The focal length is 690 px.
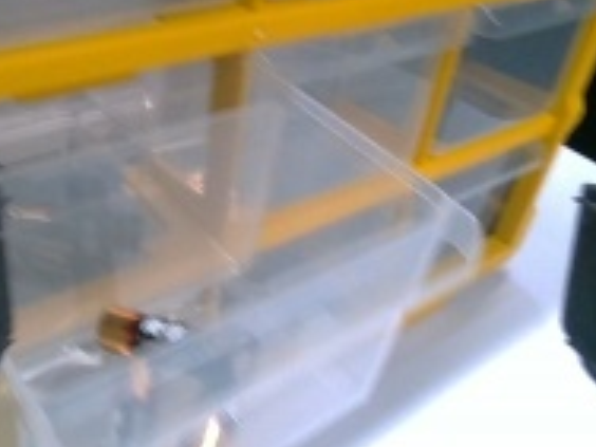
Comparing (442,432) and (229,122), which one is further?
(442,432)

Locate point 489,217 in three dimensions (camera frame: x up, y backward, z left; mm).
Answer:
(5, -465, -123)

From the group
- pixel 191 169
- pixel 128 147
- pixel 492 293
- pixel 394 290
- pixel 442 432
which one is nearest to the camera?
pixel 394 290

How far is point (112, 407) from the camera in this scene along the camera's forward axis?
0.120 m

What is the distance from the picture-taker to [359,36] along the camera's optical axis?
0.254 metres

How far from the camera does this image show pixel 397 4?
26.0 centimetres

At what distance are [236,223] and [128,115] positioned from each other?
5.4 cm

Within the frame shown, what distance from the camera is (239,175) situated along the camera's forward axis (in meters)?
0.229

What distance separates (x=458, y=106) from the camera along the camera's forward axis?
1.133 feet

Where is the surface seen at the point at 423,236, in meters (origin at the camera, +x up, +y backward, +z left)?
(-0.003, -0.172, -0.030)

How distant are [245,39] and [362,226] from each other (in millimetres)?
70

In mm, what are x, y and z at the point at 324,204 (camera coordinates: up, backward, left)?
(6, -226, -8)

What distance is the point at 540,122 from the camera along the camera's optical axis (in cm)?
41.4

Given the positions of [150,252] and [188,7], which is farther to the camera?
[150,252]

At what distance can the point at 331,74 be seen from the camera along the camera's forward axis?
252 mm

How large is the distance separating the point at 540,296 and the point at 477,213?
0.246 feet

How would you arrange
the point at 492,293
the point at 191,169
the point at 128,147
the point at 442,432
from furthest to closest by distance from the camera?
the point at 492,293 → the point at 442,432 → the point at 191,169 → the point at 128,147

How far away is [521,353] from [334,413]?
24.4 centimetres

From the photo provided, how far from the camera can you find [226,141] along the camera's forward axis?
0.705 ft

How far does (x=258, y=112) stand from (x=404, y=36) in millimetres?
86

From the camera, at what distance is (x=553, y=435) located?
1.269 feet

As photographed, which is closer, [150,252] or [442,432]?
[150,252]

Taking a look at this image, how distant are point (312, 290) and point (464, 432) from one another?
26.5cm
